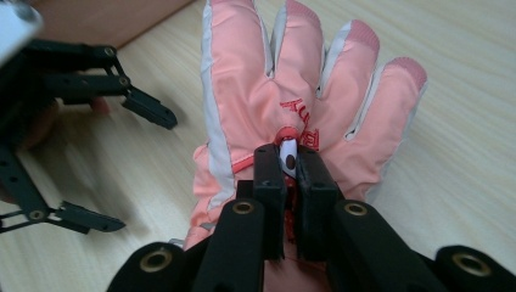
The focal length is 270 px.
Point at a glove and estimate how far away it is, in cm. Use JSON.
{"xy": [261, 76], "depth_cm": 11.0}
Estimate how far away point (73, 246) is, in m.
0.193
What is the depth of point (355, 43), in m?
0.126
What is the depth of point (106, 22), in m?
0.247
